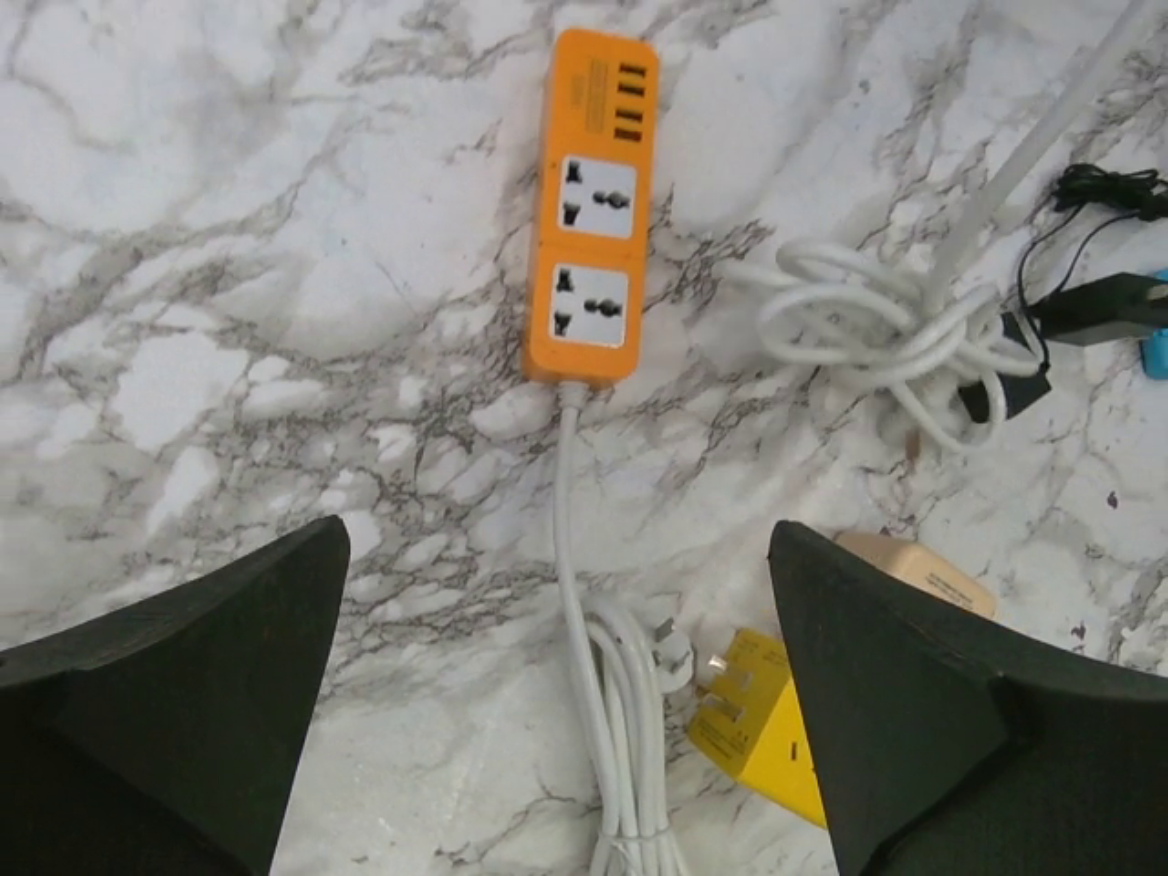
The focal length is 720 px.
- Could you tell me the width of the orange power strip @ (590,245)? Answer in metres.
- 0.050 metres
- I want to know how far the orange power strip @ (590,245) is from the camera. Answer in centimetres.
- 31.7 centimetres
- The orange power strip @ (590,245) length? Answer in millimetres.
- 160 millimetres
